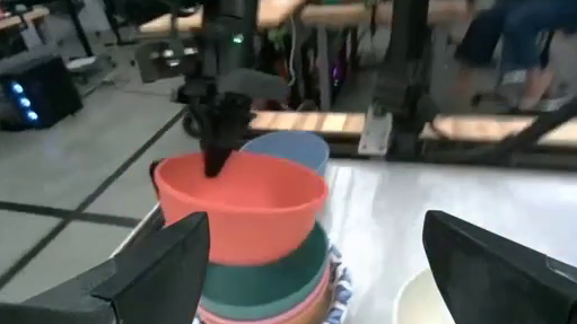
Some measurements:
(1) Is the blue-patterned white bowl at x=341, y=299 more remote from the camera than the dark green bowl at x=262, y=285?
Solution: yes
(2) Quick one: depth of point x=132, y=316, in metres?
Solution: 0.063
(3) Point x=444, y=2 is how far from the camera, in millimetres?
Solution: 1956
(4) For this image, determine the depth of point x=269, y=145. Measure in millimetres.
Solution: 646
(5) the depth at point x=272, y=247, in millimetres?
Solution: 292
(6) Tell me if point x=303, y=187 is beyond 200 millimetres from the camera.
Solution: yes
